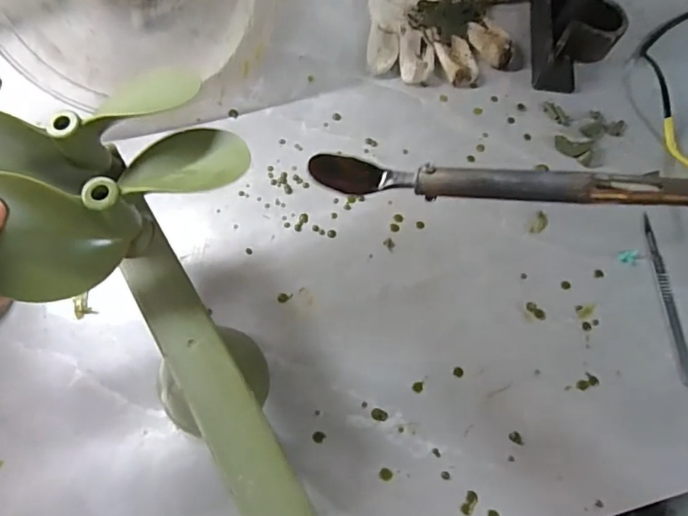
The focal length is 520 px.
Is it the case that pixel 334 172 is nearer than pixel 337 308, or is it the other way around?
pixel 334 172

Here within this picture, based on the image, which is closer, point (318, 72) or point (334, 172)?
point (334, 172)

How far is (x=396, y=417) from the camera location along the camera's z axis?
0.37 meters

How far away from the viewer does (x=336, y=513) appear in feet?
1.11

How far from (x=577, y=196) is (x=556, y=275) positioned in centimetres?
19.9

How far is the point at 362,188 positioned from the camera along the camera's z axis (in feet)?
0.91

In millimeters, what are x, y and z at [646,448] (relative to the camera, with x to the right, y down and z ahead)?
(207, 133, 374)

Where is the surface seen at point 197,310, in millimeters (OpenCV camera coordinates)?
(-86, 31, 297)

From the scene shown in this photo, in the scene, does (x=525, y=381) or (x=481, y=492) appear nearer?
(x=481, y=492)

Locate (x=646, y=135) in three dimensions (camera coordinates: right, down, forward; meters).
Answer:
(0.269, -0.109, 0.499)

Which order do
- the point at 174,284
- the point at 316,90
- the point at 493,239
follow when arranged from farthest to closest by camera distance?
the point at 316,90 → the point at 493,239 → the point at 174,284

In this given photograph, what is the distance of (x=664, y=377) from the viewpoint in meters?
0.40

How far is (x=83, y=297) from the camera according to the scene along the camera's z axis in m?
0.39

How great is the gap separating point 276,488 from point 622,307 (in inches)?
11.99

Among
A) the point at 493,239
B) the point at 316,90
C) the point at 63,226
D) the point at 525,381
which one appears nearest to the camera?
the point at 63,226

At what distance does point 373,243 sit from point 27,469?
29.9 centimetres

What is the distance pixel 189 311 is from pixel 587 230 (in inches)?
13.00

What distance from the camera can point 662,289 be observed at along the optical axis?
433mm

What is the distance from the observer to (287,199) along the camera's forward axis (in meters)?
0.44

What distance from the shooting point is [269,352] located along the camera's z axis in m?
0.38

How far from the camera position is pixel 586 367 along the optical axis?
0.40 metres

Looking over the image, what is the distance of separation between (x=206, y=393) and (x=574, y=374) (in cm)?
27.1

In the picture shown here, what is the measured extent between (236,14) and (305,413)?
1.057 feet
